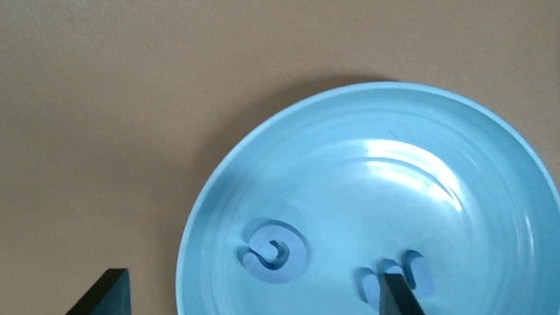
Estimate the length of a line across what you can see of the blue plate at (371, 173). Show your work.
Real size ~ 19.0 cm
Opposite edges: (177, 271), (559, 200)
Size in pixels = sqrt((559 - 177)**2 + (271 - 200)**2) = 389 px
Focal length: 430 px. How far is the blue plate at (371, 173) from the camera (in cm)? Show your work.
Depth = focal length * real size / size in pixels = 430 * 19.0 / 389 = 21.0 cm
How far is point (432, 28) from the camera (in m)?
0.22
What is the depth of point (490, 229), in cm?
23.0
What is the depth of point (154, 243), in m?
0.22
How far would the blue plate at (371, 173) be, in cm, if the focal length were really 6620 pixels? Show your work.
Depth = focal length * real size / size in pixels = 6620 * 19.0 / 389 = 323.3 cm
